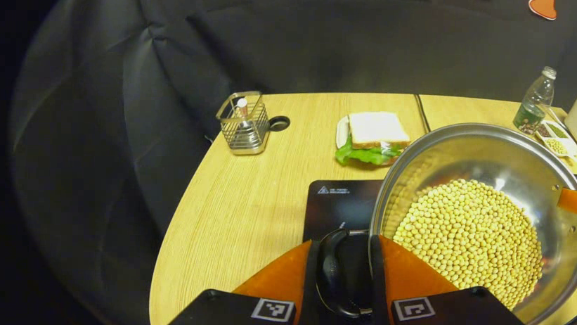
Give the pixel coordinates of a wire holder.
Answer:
[243, 124]

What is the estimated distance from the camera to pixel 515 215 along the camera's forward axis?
0.167 m

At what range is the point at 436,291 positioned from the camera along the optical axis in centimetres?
6.7

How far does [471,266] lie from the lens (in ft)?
0.491

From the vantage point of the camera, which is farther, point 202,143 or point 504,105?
point 202,143

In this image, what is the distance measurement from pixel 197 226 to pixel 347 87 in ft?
1.844

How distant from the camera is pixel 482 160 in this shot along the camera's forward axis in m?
0.199

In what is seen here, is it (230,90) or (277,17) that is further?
(230,90)

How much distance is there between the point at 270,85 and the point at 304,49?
0.174 meters

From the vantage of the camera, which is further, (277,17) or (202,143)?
(202,143)

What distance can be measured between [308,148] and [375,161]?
141 mm

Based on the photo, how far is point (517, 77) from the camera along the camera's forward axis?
358 millimetres

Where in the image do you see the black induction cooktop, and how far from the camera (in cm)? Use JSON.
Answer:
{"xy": [339, 202], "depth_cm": 28.7}

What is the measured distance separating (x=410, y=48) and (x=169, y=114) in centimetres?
77.7

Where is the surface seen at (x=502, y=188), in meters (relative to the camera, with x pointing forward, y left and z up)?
(0.190, -0.268, -0.049)

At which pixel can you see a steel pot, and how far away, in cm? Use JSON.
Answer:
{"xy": [476, 156], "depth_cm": 20.0}

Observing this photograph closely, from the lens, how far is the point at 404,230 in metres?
0.201

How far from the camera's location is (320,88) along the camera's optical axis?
25.07 inches

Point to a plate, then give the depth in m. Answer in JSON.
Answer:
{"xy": [342, 133], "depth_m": 0.451}

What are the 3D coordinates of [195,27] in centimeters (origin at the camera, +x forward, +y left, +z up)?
(54.9, 33.0, 45.8)

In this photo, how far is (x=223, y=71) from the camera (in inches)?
26.29
